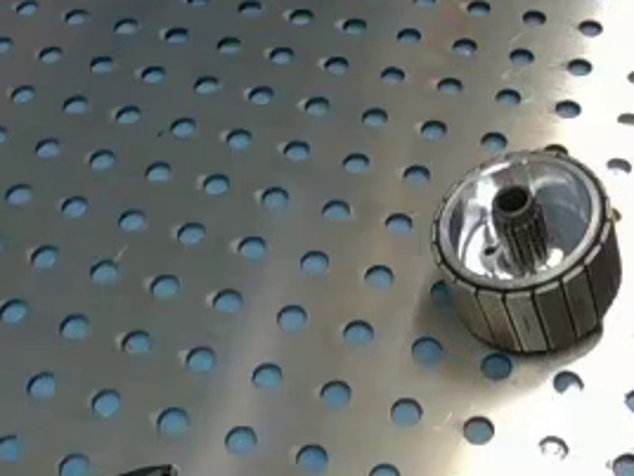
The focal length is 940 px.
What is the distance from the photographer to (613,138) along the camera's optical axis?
22.9 centimetres

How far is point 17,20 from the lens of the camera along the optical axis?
276mm

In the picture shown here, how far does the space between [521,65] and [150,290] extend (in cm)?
11.2

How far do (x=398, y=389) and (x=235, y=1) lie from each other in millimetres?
131

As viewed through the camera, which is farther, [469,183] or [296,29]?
[296,29]

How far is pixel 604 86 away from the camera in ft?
0.789

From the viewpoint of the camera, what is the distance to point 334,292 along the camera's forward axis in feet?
0.687

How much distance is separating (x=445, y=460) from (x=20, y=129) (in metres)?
0.142

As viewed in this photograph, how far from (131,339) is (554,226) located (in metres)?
0.096

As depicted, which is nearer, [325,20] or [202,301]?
[202,301]

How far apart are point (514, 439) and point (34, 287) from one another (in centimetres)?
11.5

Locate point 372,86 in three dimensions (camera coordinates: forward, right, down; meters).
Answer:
(0.246, 0.015, -0.038)

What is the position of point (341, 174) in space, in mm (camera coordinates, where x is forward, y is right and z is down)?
(229, 6, -15)

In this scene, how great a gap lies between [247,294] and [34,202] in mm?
62

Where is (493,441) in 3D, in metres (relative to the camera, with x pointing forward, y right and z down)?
(0.184, 0.036, 0.041)

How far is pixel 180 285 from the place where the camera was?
0.215 meters

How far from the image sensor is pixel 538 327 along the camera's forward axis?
190 millimetres

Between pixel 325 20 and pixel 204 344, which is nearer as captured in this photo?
pixel 204 344

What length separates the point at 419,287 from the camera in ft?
0.682

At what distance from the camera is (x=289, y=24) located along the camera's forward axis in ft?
0.864

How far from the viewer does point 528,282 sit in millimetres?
188
